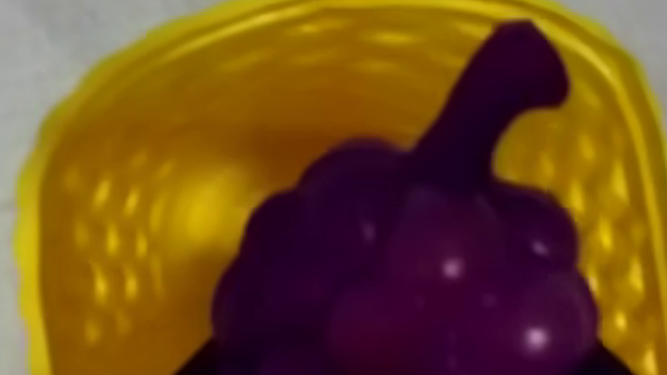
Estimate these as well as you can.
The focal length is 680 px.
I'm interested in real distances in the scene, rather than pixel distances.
> Distance between the spot at (357, 67) and the spot at (469, 122) please
About 0.140m, straight-line.
> Tell me how far into the scene the spot at (357, 67) sits, measured from the camera.
About 0.230m from the camera.
> How far away does the spot at (122, 147) sit from the point where this was shot?
The camera is 0.205m from the spot at (122, 147).
> How far back from the lens is the spot at (134, 196)?
Looks like 0.225m.
